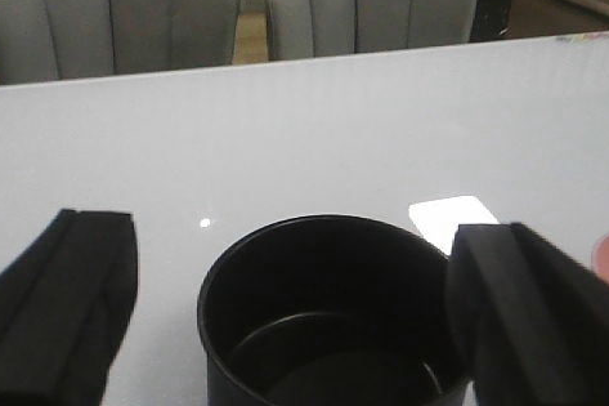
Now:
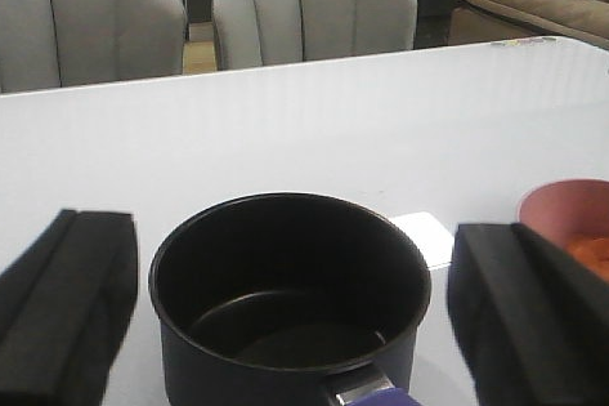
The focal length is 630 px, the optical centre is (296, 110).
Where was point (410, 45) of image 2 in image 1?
[467, 33]
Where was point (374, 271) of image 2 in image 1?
[423, 304]
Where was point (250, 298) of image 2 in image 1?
[295, 318]
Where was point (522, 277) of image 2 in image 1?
on the gripper
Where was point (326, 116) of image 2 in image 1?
[378, 116]
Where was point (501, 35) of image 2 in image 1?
[565, 22]
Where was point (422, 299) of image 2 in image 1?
hidden
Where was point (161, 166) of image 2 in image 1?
[210, 165]
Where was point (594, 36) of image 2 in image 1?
out of view
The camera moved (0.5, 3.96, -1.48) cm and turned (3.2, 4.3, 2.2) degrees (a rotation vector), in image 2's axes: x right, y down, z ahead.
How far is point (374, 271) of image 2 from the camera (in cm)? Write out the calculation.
In image 1: (423, 304)
Lens distortion: small
Corrected for the turn = (423, 304) rotated by (-3.2, -4.3, -2.2) degrees = (384, 336)
Parallax in y = 336 − 271 = 65 px
Pixels from centre = 336 − 110 = 226 px
Depth = (focal length × move down − pixels from centre × move ahead) ÷ parallax = (630 × 3.96 − 226 × (-1.48)) ÷ 65 = (2494.8 − (-334.48)) ÷ 65 = 2829.28 ÷ 65 = 43.5 cm
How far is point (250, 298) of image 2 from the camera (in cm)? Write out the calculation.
In image 1: (295, 318)
Lens distortion: small
Corrected for the turn = (295, 318) rotated by (-3.2, -4.3, -2.2) degrees = (256, 359)
Parallax in y = 359 − 298 = 61 px
Pixels from centre = 359 − 110 = 249 px
Depth = (focal length × move down − pixels from centre × move ahead) ÷ parallax = (630 × 3.96 − 249 × (-1.48)) ÷ 61 = (2494.8 − (-368.52)) ÷ 61 = 2863.32 ÷ 61 = 46.9 cm
